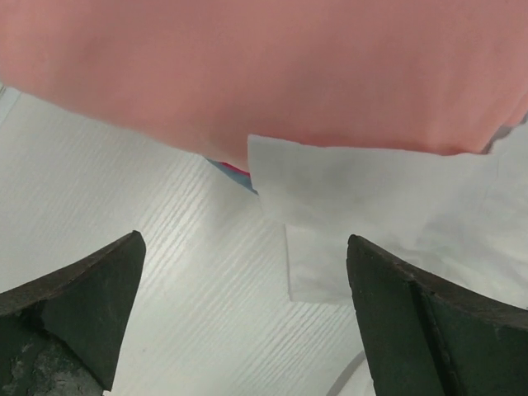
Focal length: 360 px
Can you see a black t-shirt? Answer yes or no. no
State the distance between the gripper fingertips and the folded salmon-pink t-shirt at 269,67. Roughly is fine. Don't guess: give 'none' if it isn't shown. 77 mm
